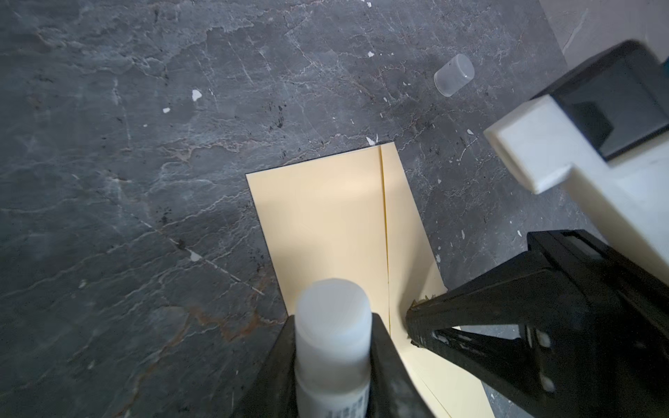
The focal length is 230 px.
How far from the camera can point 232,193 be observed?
0.120 m

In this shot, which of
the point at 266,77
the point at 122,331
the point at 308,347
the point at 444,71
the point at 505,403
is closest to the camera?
the point at 308,347

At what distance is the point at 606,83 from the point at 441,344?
128 mm

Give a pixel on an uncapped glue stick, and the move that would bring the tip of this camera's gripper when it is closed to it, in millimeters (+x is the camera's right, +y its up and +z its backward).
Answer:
(332, 336), offset (0, 16, 31)

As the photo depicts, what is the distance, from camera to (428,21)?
0.804 feet

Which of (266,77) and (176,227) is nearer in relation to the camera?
(176,227)

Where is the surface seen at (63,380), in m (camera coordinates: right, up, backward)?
(-0.094, -0.060, -0.082)

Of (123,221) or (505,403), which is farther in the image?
(505,403)

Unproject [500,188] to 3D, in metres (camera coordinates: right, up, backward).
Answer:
(0.166, 0.008, -0.232)

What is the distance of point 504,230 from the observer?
21.9 centimetres

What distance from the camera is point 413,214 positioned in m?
0.172

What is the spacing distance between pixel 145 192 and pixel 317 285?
0.292ft

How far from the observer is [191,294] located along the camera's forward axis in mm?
103

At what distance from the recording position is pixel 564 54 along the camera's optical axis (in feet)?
1.543

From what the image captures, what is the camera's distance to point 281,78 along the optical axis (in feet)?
0.488

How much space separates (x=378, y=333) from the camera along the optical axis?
0.271 ft

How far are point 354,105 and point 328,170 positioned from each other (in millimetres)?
56

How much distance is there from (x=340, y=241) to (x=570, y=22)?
654mm
